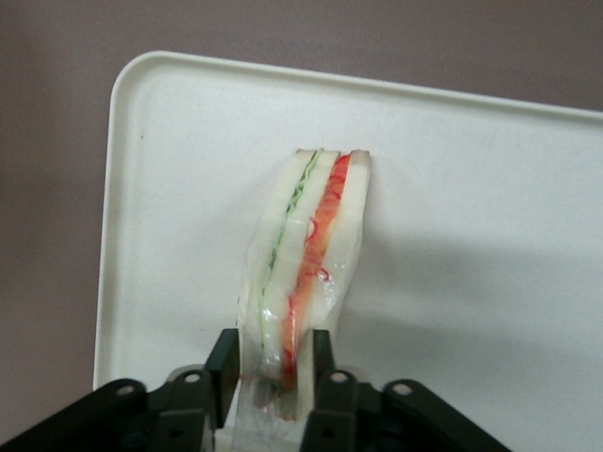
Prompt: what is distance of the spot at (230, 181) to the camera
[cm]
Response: 23.5 cm

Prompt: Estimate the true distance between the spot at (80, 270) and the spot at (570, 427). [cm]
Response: 34.6 cm

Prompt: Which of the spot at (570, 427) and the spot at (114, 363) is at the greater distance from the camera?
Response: The spot at (114, 363)

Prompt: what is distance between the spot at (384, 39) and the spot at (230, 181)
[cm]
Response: 12.5 cm

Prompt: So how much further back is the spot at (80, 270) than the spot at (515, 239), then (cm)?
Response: 4.8 cm

